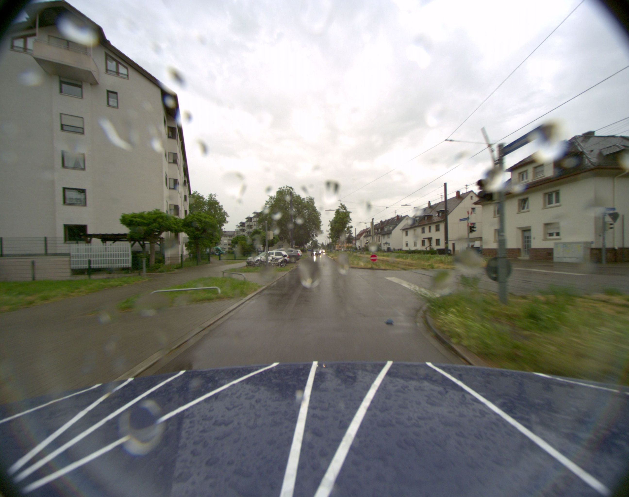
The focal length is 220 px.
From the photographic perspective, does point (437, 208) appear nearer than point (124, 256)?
No

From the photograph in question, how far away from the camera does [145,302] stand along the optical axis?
6.60m

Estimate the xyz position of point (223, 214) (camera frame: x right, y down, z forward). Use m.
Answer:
(-31.50, -12.55, 75.73)

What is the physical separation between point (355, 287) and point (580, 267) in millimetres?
18425

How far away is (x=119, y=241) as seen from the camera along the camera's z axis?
17.3m

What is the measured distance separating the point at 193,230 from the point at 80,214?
25.0 feet

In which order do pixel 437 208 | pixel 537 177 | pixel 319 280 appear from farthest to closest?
pixel 437 208 → pixel 537 177 → pixel 319 280

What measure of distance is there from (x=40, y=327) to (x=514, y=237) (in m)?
32.2

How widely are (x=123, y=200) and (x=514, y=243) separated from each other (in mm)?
36755

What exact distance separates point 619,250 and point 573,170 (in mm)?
6697

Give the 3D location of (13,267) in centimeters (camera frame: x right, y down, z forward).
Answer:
(-1876, 103, 1372)

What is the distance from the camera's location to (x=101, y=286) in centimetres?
923

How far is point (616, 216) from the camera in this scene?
1523 centimetres

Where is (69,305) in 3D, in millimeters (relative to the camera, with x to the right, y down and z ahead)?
(-7697, 1696, 6889)

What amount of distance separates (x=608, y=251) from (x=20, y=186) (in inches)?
1677

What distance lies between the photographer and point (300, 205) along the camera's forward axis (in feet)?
208

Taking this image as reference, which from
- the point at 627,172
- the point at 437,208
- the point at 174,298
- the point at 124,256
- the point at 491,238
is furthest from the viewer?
the point at 437,208

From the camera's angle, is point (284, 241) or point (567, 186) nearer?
point (567, 186)

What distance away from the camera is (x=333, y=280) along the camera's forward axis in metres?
11.4

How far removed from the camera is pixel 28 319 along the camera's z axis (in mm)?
5508

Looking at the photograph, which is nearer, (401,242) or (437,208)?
(437,208)

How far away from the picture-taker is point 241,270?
15.9 m

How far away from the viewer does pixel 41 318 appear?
18.2 feet
